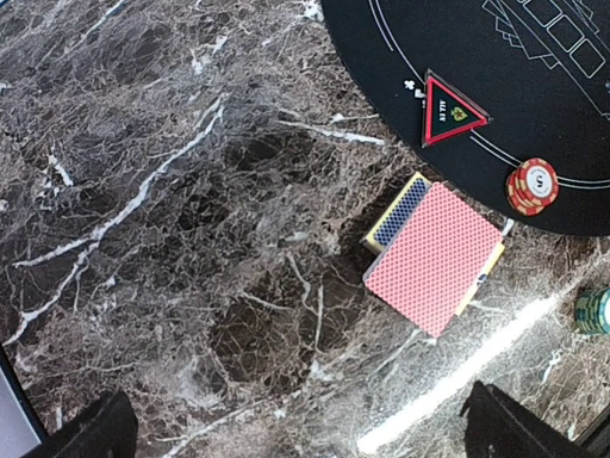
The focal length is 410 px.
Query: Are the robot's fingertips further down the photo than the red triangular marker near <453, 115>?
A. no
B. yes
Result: B. yes
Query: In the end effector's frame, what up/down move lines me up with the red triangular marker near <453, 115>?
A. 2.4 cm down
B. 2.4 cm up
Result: B. 2.4 cm up
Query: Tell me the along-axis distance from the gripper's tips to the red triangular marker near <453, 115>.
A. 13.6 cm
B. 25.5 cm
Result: B. 25.5 cm
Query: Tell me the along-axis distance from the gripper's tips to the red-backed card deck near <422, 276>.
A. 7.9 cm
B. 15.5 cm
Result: B. 15.5 cm
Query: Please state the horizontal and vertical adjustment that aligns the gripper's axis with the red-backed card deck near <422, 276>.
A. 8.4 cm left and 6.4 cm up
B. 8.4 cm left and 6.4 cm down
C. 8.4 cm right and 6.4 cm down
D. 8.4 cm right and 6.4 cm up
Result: C. 8.4 cm right and 6.4 cm down
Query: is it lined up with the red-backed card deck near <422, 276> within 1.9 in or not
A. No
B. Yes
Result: A. No
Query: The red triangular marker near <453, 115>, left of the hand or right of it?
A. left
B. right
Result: B. right
